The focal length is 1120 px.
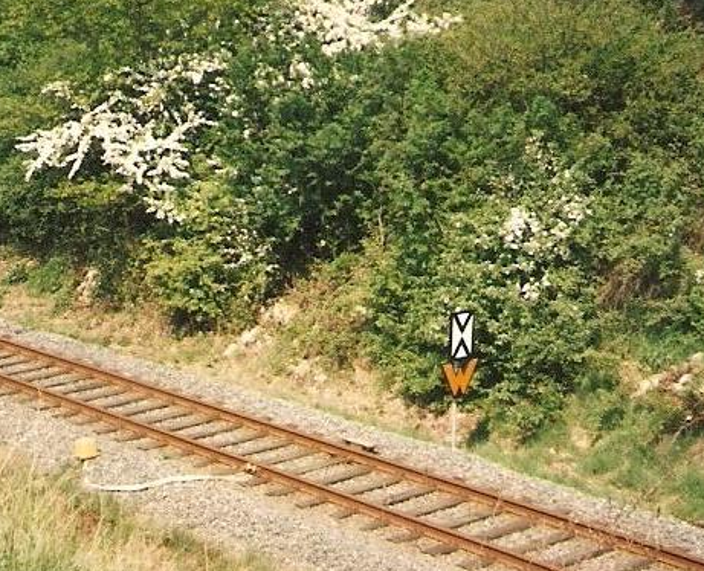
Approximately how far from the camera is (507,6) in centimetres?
1700

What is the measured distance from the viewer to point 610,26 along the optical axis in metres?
16.1

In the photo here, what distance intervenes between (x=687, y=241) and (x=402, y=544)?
6.72 metres

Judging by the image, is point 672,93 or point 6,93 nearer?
point 672,93

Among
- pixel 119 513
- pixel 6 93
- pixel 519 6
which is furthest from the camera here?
pixel 6 93

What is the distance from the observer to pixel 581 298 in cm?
1426

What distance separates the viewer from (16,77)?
21.1 meters

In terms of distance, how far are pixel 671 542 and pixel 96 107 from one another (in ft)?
40.7

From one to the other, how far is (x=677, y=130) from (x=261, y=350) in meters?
6.83

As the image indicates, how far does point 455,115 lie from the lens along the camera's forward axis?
16056 millimetres

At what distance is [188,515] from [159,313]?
7514 mm

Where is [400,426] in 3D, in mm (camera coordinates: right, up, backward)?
(629, -1812, -14398)

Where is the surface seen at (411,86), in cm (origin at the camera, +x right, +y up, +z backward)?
(89, 297, -1673)

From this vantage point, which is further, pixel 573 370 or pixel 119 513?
pixel 573 370

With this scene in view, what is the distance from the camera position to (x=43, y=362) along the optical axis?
16.4 meters

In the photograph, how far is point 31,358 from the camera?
16568mm

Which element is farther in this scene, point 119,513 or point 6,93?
point 6,93

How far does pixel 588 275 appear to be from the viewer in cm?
1453

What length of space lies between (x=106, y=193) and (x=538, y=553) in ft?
34.8

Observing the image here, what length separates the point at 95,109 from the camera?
19108 millimetres

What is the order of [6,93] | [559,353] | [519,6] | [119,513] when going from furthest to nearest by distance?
[6,93] > [519,6] > [559,353] > [119,513]

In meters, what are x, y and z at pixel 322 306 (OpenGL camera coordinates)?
(-0.43, -0.31, -16.72)

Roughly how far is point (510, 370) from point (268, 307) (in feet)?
16.3
